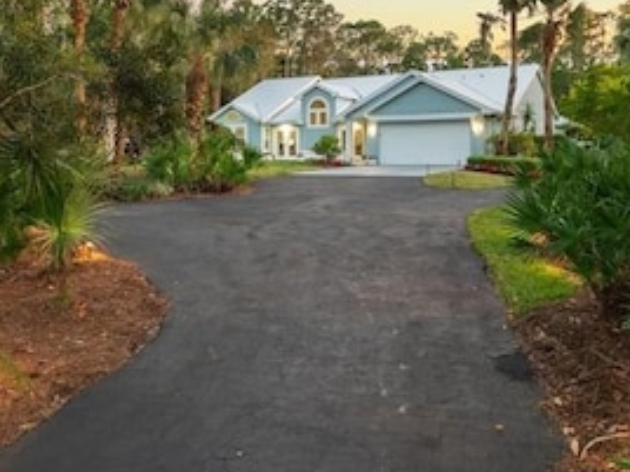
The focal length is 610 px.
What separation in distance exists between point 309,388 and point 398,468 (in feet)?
4.33

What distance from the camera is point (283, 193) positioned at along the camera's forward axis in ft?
58.4

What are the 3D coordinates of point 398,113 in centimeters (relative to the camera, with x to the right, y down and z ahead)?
(423, -618, 2978)

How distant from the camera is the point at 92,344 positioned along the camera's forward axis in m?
6.20

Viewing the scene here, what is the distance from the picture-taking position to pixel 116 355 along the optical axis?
5932 mm

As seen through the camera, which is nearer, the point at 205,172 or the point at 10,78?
the point at 10,78

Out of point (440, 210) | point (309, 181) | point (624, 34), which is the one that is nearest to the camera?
point (440, 210)

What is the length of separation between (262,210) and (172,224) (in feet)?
8.54

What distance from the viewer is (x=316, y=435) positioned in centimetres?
444

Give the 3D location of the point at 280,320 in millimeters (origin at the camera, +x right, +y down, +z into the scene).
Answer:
(-337, 865, 6772)

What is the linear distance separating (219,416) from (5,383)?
1.85 metres

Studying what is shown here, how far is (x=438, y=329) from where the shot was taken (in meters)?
6.39

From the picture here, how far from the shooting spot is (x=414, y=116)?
96.4 ft

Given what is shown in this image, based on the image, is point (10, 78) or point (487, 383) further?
point (10, 78)

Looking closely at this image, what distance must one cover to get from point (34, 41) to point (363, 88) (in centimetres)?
3080

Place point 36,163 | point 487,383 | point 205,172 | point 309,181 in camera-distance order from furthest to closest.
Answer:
1. point 309,181
2. point 205,172
3. point 36,163
4. point 487,383

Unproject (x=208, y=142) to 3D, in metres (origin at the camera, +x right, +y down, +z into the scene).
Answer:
(-3.26, -3.02, 19.10)

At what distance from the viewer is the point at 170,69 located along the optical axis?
1706 centimetres

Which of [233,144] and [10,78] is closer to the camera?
[10,78]

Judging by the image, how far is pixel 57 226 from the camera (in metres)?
7.14

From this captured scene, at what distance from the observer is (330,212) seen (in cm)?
1395

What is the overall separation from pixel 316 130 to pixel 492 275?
2962 cm

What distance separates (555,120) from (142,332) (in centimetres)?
2905
